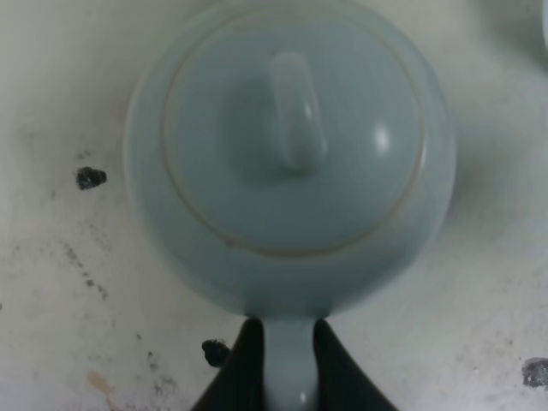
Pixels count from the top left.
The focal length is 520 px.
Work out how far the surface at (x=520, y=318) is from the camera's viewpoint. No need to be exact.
166 millimeters
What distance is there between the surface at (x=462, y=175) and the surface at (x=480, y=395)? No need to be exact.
71 millimeters
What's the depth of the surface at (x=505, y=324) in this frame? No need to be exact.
166 millimeters
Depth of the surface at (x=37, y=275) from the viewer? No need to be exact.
193 millimeters
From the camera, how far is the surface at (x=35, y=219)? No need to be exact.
191 millimeters
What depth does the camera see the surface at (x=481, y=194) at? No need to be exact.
164 millimeters
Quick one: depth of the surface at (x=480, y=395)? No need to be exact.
170 millimeters
